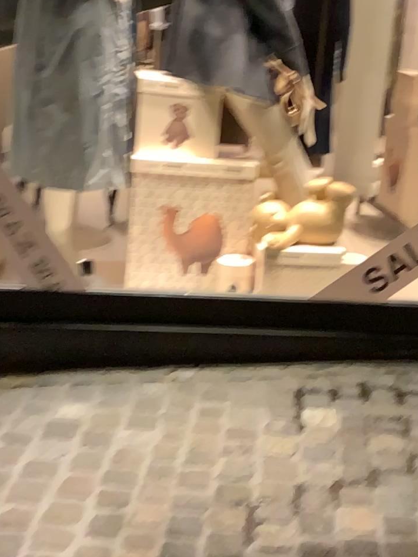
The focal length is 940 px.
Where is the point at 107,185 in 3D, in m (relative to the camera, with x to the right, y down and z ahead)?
(-0.36, -0.33, 3.38)

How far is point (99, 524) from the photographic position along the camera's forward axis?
7.76ft

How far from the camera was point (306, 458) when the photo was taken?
8.79 feet

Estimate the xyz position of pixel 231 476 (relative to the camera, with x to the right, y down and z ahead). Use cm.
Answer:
(6, 53, 259)

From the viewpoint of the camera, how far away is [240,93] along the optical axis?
133 inches

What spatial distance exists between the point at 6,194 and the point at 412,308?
145cm

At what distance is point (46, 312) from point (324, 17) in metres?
1.46

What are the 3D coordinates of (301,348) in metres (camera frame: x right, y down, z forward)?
(0.32, 0.24, 3.24)

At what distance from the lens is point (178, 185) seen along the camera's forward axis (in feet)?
11.3

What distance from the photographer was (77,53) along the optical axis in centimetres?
320

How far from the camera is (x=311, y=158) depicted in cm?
344

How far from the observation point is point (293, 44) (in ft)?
11.0

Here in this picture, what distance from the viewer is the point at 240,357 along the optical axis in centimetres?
321

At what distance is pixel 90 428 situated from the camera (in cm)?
282
